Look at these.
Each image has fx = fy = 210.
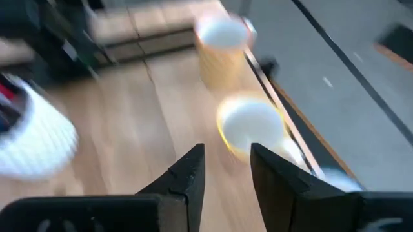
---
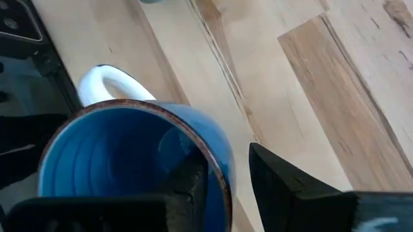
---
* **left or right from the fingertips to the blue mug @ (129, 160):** left
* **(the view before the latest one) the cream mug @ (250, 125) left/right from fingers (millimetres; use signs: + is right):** +43
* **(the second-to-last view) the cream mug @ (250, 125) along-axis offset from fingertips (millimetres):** 170
